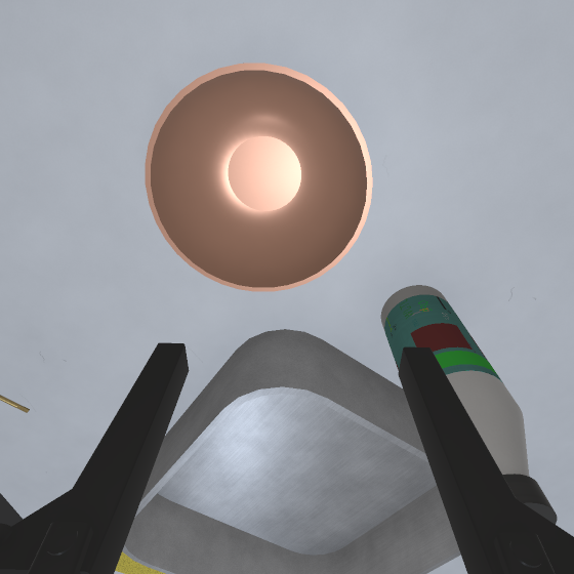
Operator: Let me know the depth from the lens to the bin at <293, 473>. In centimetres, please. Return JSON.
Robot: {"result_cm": 40.1}
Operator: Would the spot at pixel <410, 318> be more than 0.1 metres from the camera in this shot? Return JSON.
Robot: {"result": true}
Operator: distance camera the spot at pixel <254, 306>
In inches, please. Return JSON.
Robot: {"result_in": 12.1}
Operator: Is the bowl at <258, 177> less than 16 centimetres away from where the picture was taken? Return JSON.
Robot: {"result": false}
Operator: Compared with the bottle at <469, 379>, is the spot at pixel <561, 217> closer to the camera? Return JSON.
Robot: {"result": false}
